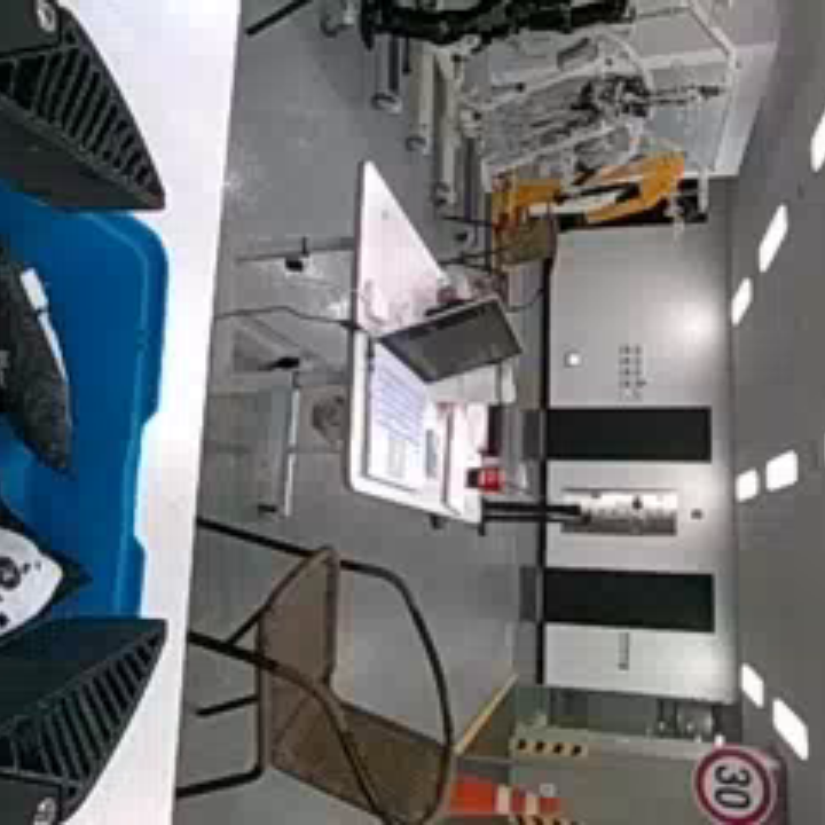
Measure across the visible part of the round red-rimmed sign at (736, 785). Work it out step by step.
True span ≈ 44.2 cm
Endpoints: (696, 785), (775, 785)
Span in pixels = 775 - 696 = 79 px
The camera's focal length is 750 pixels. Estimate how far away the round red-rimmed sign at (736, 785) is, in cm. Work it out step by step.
Depth = focal length · true span / span in pixels = 750 · 44.2 / 79 = 419.6 cm
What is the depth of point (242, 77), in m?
2.294
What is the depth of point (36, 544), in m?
0.429
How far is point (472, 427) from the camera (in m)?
2.180
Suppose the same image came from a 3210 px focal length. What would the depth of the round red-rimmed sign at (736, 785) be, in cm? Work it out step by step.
Depth = focal length · true span / span in pixels = 3210 · 44.2 / 79 = 1796.0 cm
